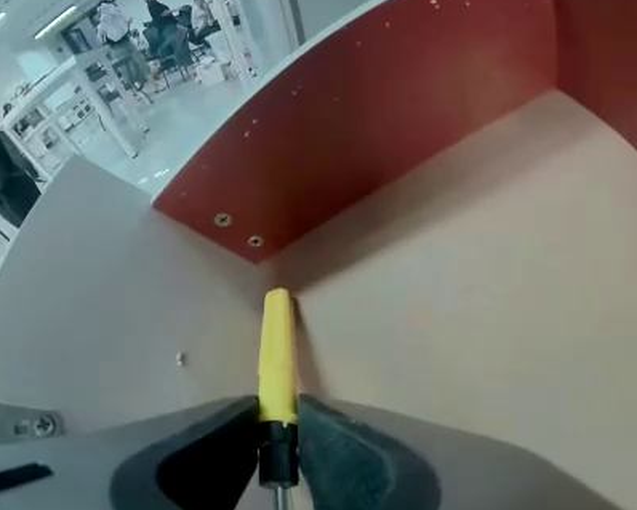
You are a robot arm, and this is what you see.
sensor-to-screwdriver @ x=276, y=426 distance	0.09 meters
the spot at x=151, y=106 camera depth	2.14 meters
the spot at x=189, y=138 depth	1.37 meters
distance from the spot at x=189, y=138 to the screwdriver @ x=276, y=426	1.73 meters
the spot at x=239, y=93/the spot at x=191, y=143 farther from lens	the spot at x=239, y=93
the spot at x=141, y=175 or the spot at x=109, y=165 in front	the spot at x=141, y=175
